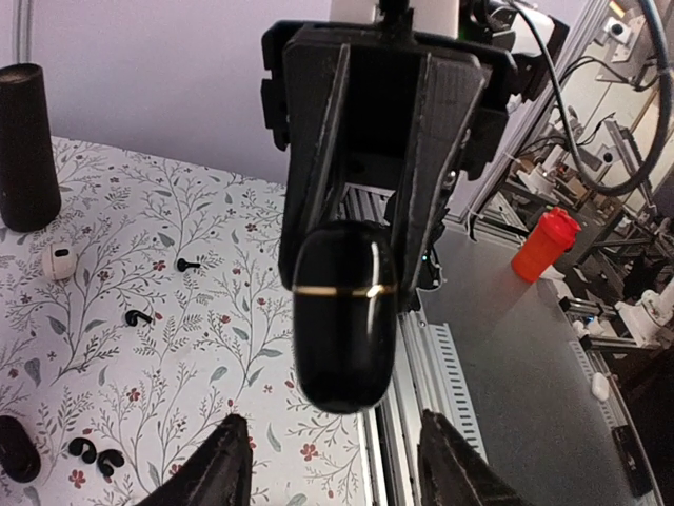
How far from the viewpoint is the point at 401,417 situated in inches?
15.16

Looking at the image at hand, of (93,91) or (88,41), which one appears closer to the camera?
(88,41)

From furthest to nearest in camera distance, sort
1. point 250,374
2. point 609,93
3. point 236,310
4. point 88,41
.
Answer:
point 609,93, point 88,41, point 236,310, point 250,374

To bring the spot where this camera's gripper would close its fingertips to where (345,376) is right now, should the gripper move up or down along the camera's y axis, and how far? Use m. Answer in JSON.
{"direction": "up", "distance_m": 0.026}

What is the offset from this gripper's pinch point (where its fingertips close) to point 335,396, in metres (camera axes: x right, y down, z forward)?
(0.000, -0.021, -0.023)

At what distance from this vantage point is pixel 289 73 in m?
0.105

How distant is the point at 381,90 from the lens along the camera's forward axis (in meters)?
0.122

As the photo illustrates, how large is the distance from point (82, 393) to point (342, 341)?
1.125ft

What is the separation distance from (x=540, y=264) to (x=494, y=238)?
5.82 inches

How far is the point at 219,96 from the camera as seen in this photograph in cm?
58.3

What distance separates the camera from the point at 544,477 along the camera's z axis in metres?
0.366

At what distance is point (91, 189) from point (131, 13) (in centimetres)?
31.2

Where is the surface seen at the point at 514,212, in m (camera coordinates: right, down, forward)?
(0.559, -0.111, 1.014)

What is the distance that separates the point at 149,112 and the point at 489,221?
0.830m

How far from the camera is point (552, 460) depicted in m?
0.391

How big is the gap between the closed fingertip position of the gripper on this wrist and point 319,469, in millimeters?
274

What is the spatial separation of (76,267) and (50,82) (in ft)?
1.472

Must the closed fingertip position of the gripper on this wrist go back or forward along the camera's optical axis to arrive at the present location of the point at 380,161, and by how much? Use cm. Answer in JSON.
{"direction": "forward", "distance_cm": 5.5}

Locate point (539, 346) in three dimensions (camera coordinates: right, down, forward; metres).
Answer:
(0.379, 0.180, 0.570)

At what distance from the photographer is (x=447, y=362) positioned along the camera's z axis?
0.474 meters

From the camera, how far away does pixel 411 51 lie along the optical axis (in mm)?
108

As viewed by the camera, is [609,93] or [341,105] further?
[609,93]

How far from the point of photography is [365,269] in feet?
0.242

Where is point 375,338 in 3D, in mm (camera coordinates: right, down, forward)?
(9, 19, 72)

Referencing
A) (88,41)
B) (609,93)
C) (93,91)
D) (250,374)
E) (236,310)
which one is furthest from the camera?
(609,93)

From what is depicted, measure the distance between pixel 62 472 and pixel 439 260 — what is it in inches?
25.46
